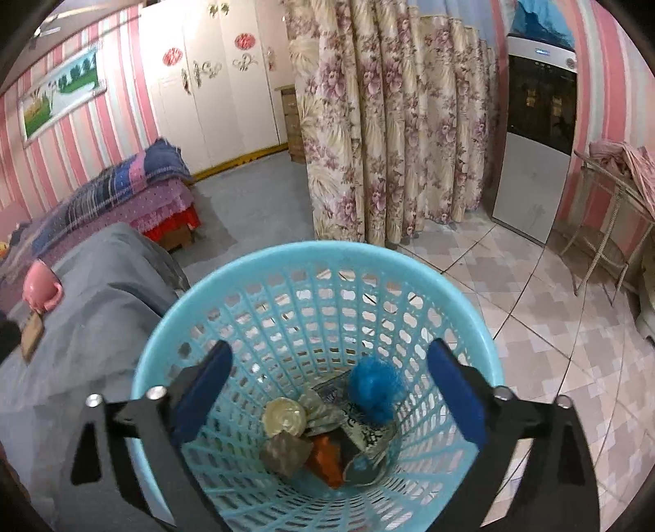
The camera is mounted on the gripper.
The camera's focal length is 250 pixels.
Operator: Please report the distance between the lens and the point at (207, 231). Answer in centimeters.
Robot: Roughly 135.1 cm
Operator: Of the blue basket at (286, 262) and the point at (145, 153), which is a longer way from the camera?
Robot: The point at (145, 153)
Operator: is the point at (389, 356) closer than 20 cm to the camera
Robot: No
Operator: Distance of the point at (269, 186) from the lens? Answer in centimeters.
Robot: Roughly 176.5 cm
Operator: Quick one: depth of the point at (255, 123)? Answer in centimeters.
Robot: Roughly 226.8 cm
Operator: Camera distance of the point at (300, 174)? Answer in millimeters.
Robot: Roughly 1896 mm
